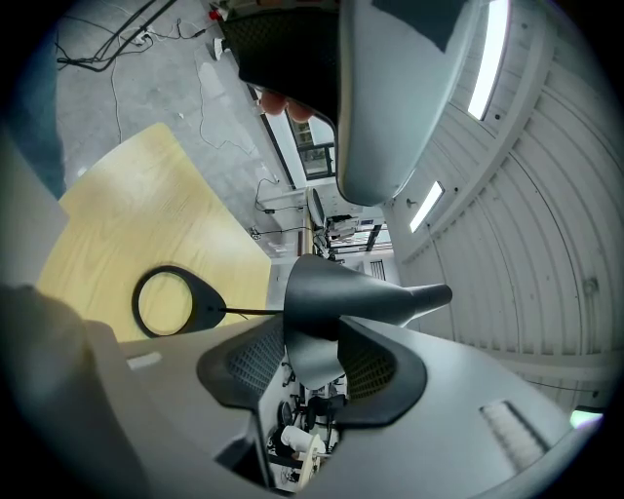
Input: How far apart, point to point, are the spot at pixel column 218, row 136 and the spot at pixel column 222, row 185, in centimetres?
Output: ~51.8 centimetres
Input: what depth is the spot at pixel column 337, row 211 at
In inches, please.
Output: ~116.8 inches
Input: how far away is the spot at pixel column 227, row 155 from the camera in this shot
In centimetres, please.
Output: ~120.7 centimetres
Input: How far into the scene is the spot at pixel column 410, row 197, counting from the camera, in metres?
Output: ~2.335 metres
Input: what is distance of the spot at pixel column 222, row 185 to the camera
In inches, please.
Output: ~46.0 inches
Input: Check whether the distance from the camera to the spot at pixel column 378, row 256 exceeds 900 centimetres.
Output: nope
